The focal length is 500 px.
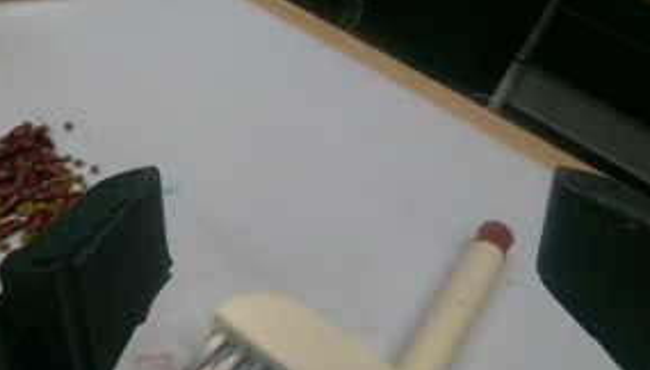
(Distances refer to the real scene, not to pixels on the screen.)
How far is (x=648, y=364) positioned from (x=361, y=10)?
206.6 cm

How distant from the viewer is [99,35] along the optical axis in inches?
15.14

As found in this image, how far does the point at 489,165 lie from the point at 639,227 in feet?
1.129

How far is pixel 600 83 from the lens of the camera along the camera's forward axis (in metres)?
1.516

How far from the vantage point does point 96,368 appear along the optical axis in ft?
0.225

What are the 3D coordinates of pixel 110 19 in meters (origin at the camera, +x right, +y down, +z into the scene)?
(-0.180, -0.139, 0.410)

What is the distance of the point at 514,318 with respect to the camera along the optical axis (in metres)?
0.280

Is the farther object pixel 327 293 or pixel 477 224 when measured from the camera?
pixel 477 224

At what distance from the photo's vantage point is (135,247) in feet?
0.275

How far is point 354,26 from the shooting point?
201.5 centimetres

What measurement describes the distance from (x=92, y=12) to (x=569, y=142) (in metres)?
1.573

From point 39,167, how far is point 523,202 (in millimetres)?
324

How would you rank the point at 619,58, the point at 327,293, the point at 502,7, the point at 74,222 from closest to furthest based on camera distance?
the point at 74,222 → the point at 327,293 → the point at 619,58 → the point at 502,7

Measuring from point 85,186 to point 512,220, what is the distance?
0.277 m

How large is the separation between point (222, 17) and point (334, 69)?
0.406 feet

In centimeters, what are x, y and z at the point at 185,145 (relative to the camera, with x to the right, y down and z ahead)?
(-8.8, -2.5, 31.2)

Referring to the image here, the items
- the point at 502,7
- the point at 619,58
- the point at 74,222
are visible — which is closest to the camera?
the point at 74,222

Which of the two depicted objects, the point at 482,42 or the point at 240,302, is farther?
the point at 482,42

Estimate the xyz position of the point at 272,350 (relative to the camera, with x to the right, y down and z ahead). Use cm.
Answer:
(-2.1, 6.6, 19.7)

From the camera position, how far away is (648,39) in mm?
1413

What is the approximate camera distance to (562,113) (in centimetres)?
160.0

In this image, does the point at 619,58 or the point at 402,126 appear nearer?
the point at 402,126

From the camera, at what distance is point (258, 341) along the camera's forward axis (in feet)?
0.651
